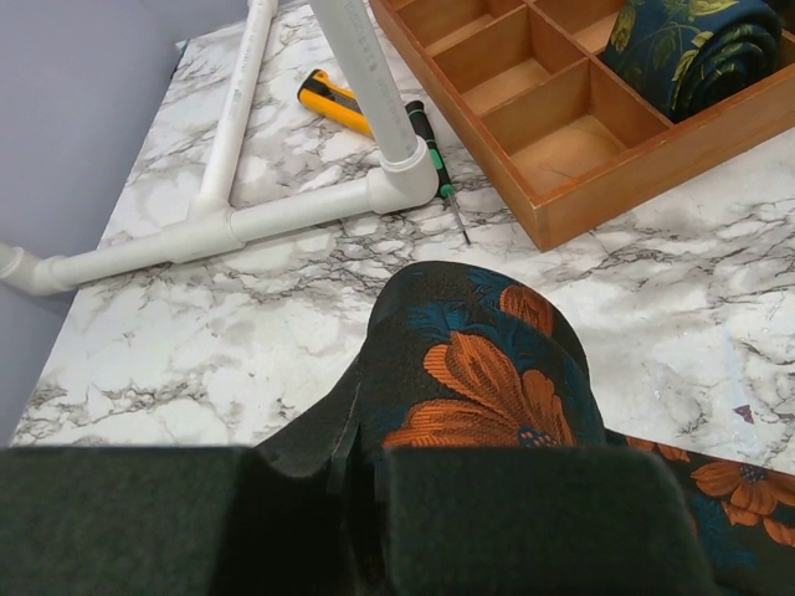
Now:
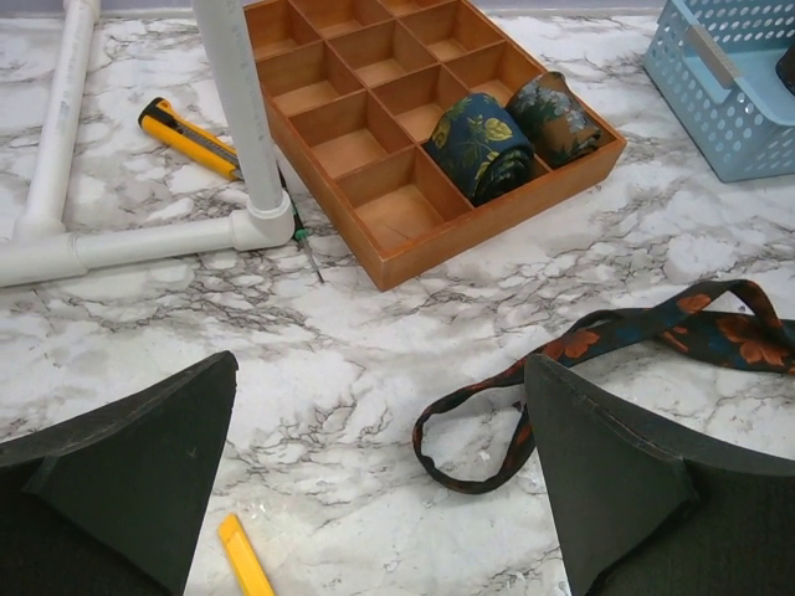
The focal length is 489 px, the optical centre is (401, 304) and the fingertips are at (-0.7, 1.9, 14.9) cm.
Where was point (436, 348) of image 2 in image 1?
[615, 323]
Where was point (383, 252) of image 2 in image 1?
[535, 197]
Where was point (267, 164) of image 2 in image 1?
[388, 102]
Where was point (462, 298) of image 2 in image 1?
[657, 256]
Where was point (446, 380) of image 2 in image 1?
[627, 368]
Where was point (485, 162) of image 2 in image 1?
[688, 51]
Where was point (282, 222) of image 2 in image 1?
[420, 176]
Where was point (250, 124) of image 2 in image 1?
[357, 53]
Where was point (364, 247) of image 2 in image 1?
[515, 195]
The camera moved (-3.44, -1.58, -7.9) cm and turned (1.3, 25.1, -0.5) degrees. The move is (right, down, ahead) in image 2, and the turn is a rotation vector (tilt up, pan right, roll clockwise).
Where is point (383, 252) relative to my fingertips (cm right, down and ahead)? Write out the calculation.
In image 1: (535, 197)
Lens distortion: small
With the camera's turn undone = (535, 197) rotated by (-1.3, -25.1, 0.5) degrees = (317, 211)
Parallax in x = 317 − 383 = -66 px
Pixels from centre = 317 − 401 = -84 px
Depth = (focal length × move right − pixels from centre × move ahead) ÷ parallax = (489 × (-3.44) − (-84) × (-7.9)) ÷ (-66) = (-1682.16 − 663.6) ÷ (-66) = -2345.76 ÷ (-66) = 35.5 cm
Right of the camera = (x − centre x) × depth ÷ focal length = (383 − 401) × 35.5 ÷ 489 = -1.3 cm
Down from the camera = (y − centre y) × depth ÷ focal length = (252 − 304) × 35.5 ÷ 489 = -3.8 cm
From the fingertips = (right, down, depth) − fingertips = (-1.3, -3.8, 35.5) − (-0.7, 1.9, 14.9) = (-0.6, -5.7, 20.6) cm
Between the fingers? no
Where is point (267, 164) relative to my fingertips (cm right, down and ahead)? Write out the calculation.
In image 1: (388, 102)
Lens distortion: small
With the camera's turn undone = (388, 102) rotated by (-1.3, -25.1, 0.5) degrees = (159, 91)
Parallax in x = 159 − 267 = -108 px
Pixels from centre = 159 − 401 = -242 px
Depth = (focal length × move right − pixels from centre × move ahead) ÷ parallax = (489 × (-3.44) − (-242) × (-7.9)) ÷ (-108) = (-1682.16 − 1911.8) ÷ (-108) = -3593.96 ÷ (-108) = 33.3 cm
Right of the camera = (x − centre x) × depth ÷ focal length = (267 − 401) × 33.3 ÷ 489 = -9.1 cm
Down from the camera = (y − centre y) × depth ÷ focal length = (164 − 304) × 33.3 ÷ 489 = -9.5 cm
From the fingertips = (right, down, depth) − fingertips = (-9.1, -9.5, 33.3) − (-0.7, 1.9, 14.9) = (-8.4, -11.4, 18.4) cm
Between the fingers? no
